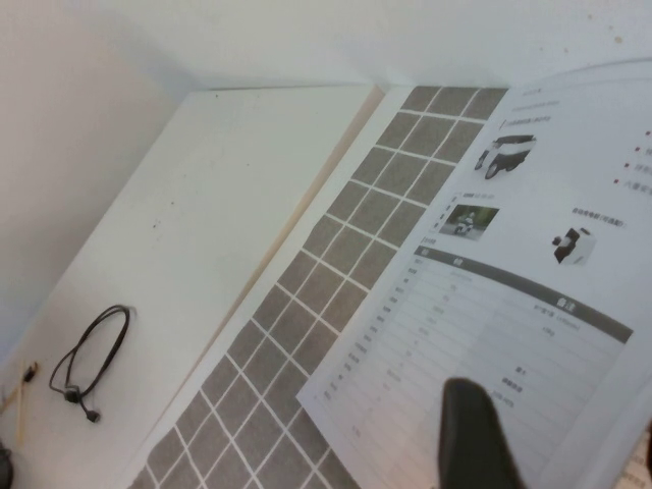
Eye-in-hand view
In this photo, of the surface at 585,22 and the surface at 258,168, the more distant one is the surface at 258,168.
The surface at 553,278 lies at roughly 13 inches from the camera.
The depth of the surface at 74,88 is 40 inches.
Taking depth into account, the surface at 174,255 and the surface at 526,43 are 19 inches apart.
The straight-line distance between the surface at 258,168 and the surface at 585,22 is 17 inches.
Measured from the camera, the surface at 526,43 is 16 inches away.
As the crow flies, the surface at 553,278 to the surface at 74,88 is 36 inches.
The distance between the lens and the surface at 174,255 is 30 inches.
